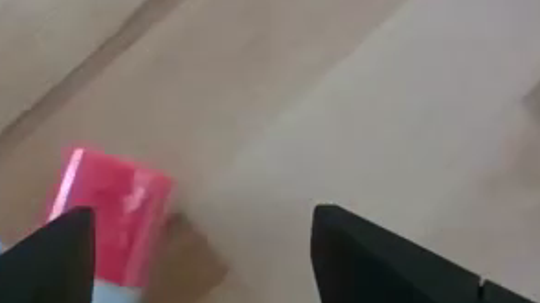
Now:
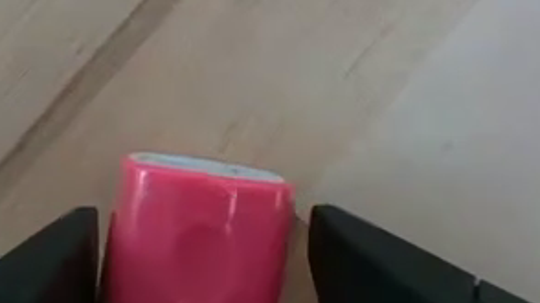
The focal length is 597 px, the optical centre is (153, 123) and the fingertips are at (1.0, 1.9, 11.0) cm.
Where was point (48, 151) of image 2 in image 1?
[23, 143]
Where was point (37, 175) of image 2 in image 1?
[14, 158]
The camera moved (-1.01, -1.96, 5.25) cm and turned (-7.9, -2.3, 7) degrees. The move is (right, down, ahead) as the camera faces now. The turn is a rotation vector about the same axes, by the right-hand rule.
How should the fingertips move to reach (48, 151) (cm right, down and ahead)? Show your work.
Match in image 1: (23, 143)
Lens distortion: small
Corrected for the turn = (23, 143) rotated by (7.9, 2.3, -7) degrees = (46, 75)
Disparity in y = 75 − 151 = -76 px
Pixels from centre = 75 − 123 = -48 px
Depth = (focal length × move down − pixels from centre × move ahead) / disparity = (597 × (-1.96) − (-48) × 5.25) / (-76) = (-1170.12 − (-252)) / (-76) = -918.12 / (-76) = 12.1 cm
Right of the camera = (x − centre x) × depth / focal length = (48 − 153) × 12.1 / 597 = -2.1 cm
Down from the camera = (y − centre y) × depth / focal length = (151 − 123) × 12.1 / 597 = 0.6 cm
From the fingertips = (right, down, depth) − fingertips = (-2.1, 0.6, 12.1) − (1.0, 1.9, 11.0) = (-3.1, -1.3, 1.1) cm
Is that point where the fingertips would close? no
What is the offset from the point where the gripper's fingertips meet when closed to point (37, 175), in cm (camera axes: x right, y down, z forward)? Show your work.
Match in image 1: (14, 158)
Lens distortion: small
Corrected for the turn = (14, 158) rotated by (7.9, 2.3, -7) degrees = (39, 91)
Disparity in y = 91 − 175 = -84 px
Pixels from centre = 91 − 123 = -32 px
Depth = (focal length × move down − pixels from centre × move ahead) / disparity = (597 × (-1.96) − (-32) × 5.25) / (-84) = (-1170.12 − (-168)) / (-84) = -1002.12 / (-84) = 11.9 cm
Right of the camera = (x − centre x) × depth / focal length = (37 − 153) × 11.9 / 597 = -2.3 cm
Down from the camera = (y − centre y) × depth / focal length = (175 − 123) × 11.9 / 597 = 1.0 cm
From the fingertips = (right, down, depth) − fingertips = (-2.3, 1.0, 11.9) − (1.0, 1.9, 11.0) = (-3.3, -0.9, 0.9) cm
Is that point where the fingertips would close? maybe
